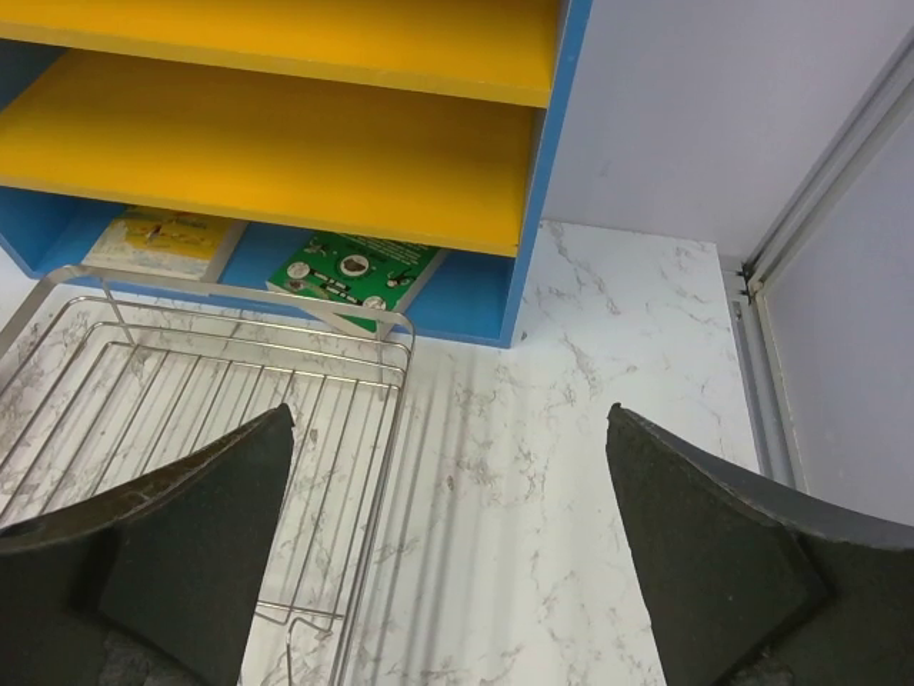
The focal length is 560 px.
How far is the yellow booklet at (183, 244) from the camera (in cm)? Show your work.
Real size ≈ 13.3 cm
Opposite edges: (103, 233), (231, 251)
Size in pixels = √((231 − 103)² + (251 − 233)²) = 129 px
Depth = focal length × real size / size in pixels = 560 × 13.3 / 129 = 57.7 cm
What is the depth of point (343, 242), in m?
0.588
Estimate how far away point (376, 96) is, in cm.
54.9
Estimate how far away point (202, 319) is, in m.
0.563
